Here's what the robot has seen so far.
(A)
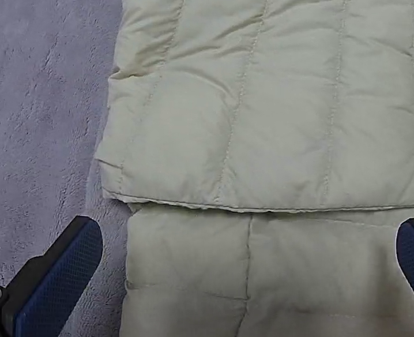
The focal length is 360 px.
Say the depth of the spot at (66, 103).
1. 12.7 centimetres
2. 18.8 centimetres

2.

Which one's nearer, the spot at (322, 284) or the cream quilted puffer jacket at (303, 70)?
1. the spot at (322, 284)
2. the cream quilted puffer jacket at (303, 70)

1.

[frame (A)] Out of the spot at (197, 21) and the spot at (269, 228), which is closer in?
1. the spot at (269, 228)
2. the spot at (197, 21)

1.

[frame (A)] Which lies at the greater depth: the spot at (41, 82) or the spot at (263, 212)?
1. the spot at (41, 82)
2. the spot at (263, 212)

1.

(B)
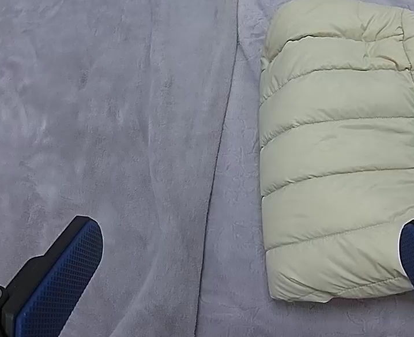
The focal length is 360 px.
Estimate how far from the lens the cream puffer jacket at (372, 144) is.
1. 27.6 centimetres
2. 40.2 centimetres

1.

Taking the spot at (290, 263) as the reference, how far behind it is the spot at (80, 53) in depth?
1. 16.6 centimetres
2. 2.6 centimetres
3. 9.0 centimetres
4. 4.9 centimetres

1.

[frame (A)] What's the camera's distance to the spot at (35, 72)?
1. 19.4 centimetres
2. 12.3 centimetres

1.

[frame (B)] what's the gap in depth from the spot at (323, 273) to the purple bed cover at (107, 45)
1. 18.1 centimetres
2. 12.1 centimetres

1.

